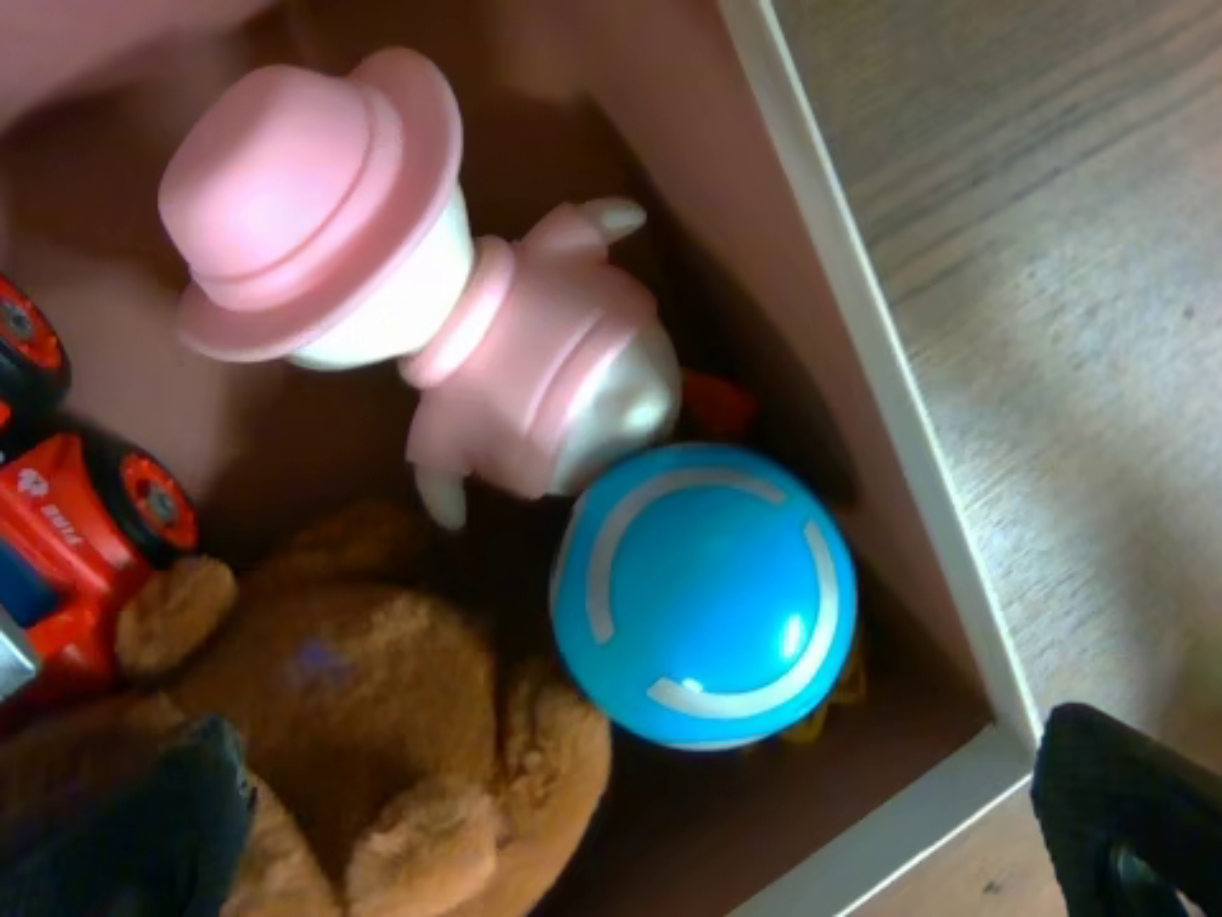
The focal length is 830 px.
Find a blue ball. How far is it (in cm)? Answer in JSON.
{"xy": [706, 574], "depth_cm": 14.0}
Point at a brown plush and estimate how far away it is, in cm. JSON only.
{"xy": [423, 752], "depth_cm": 14.1}
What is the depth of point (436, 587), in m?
0.194
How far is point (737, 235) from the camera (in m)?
0.153
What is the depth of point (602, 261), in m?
0.169
